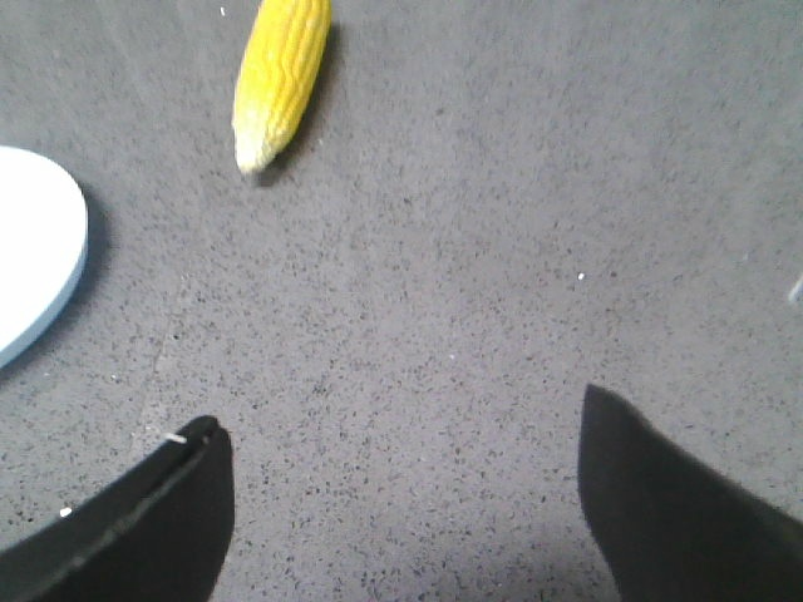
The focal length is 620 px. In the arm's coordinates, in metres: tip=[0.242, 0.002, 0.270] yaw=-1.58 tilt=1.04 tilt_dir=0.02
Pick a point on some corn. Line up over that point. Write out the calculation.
Corn: at (280, 65)
Spot straight below the gripper: below the picture
Gap right in the picture ≈ -0.083 m
Gap up in the picture ≈ 0.310 m
Picture right, in the arm's axes = (cos(yaw), sin(yaw)) = (cos(-1.58), sin(-1.58)) = (-0.009, -1.000)
Picture up, in the arm's axes = (-sin(yaw), cos(yaw)) = (1.000, -0.009)
Move = gap right × picture right + gap up × picture up = -0.083 × (-0.009, -1.000) + 0.310 × (1.000, -0.009) = (0.311, 0.080) m
New position = tip + move = (0.242, 0.002) + (0.311, 0.080) = (0.553, 0.082) m
Length of the move = √(0.311² + 0.080²) = 0.321 m
Lined up already (within 0.02 m)? 0.321 ≥ 0.02, so no
